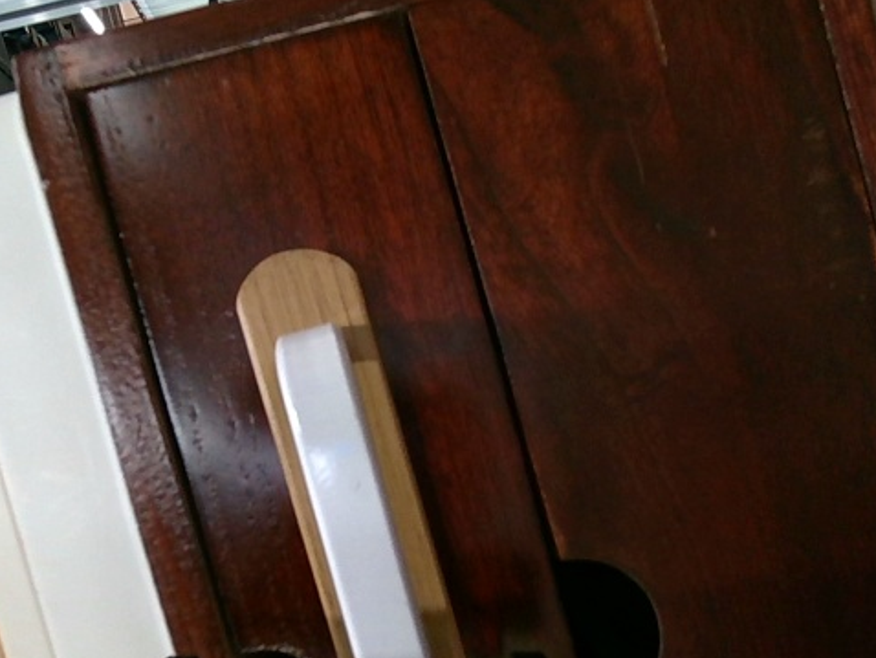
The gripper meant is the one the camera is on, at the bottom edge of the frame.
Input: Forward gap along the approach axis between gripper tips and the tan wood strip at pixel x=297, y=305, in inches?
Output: 0.7 in
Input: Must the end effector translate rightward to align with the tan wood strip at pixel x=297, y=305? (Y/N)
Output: N
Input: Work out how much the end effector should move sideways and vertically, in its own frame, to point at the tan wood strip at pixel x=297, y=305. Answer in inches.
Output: left 0.5 in, up 3.0 in
